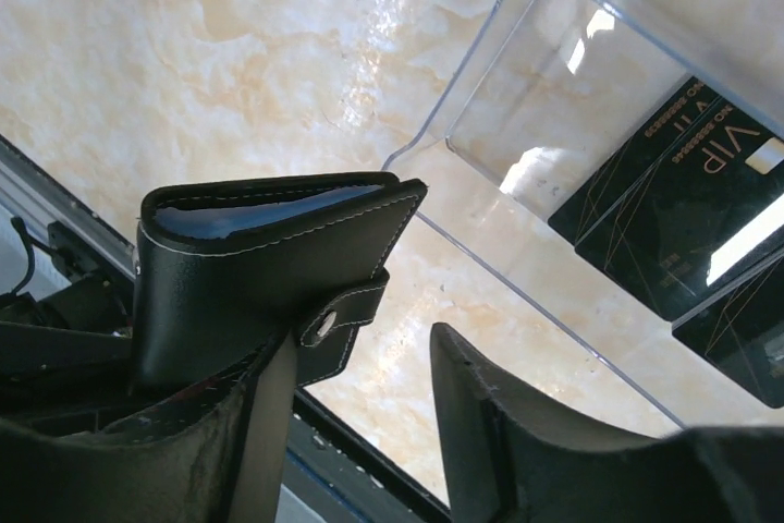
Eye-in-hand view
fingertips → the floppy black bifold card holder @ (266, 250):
2 in
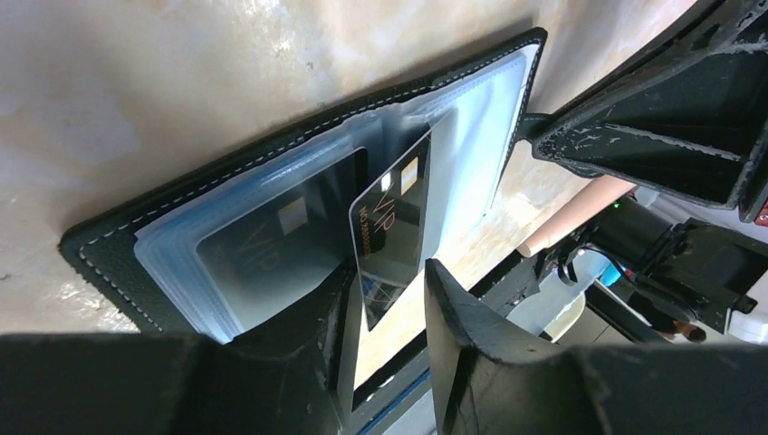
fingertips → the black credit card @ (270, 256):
2 in
